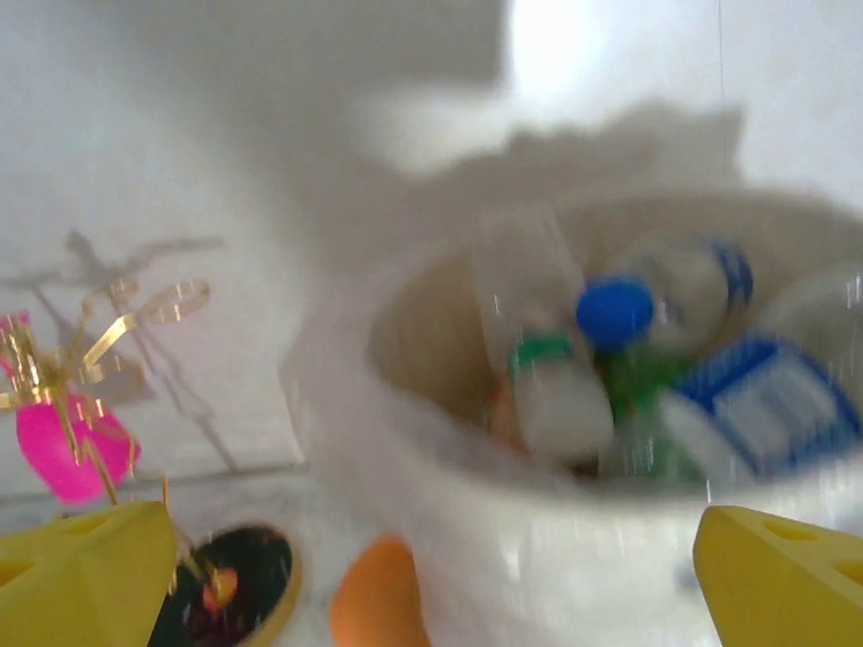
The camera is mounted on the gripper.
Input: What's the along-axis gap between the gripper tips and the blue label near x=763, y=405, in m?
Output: The axial distance from the jaws to the blue label near x=763, y=405 is 0.088 m.
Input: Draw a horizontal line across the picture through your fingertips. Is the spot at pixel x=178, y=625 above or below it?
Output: The spot at pixel x=178, y=625 appears below the fingertips in the picture.
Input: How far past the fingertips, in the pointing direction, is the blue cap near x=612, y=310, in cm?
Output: To be level with the blue cap near x=612, y=310, the gripper must still advance 14.4 cm.
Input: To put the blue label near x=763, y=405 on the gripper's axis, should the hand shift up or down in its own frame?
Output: For pointing at the blue label near x=763, y=405, the required vertical shift in the gripper's own frame is down.
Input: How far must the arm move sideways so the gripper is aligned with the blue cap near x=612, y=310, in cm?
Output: For the fingers to line up with the blue cap near x=612, y=310, the hand should shift 7.7 cm right.
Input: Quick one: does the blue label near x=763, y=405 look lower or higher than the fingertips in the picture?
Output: In the picture, the blue label near x=763, y=405 appears higher than the fingertips.
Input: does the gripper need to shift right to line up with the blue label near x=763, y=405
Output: Yes
